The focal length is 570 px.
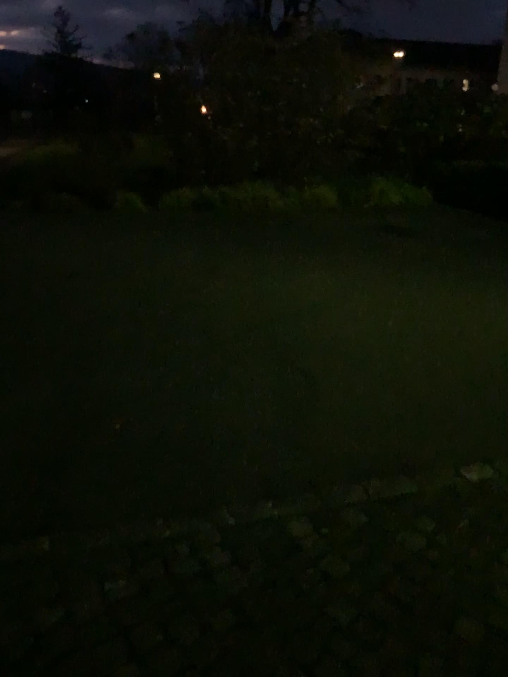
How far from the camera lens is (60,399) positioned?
287 cm

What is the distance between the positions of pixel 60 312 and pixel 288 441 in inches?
87.8

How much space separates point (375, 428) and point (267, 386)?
2.14ft

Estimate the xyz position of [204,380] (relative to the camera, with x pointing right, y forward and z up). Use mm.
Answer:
(-269, 3109, -273)

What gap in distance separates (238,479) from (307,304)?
7.16 ft

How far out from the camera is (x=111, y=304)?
13.9 ft

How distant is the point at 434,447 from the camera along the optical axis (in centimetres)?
254

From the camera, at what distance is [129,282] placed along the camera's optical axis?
4.75 m

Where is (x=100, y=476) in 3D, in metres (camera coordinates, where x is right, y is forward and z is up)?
(-0.62, 2.30, -0.59)

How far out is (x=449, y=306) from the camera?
434 centimetres

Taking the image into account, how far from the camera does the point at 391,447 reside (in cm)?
254

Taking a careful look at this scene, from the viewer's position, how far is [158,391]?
299 cm

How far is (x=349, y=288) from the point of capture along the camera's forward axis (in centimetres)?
467

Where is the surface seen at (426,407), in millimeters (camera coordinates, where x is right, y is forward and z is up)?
(877, 2875, -386)

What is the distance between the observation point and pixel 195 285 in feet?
15.5

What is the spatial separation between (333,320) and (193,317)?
988 millimetres
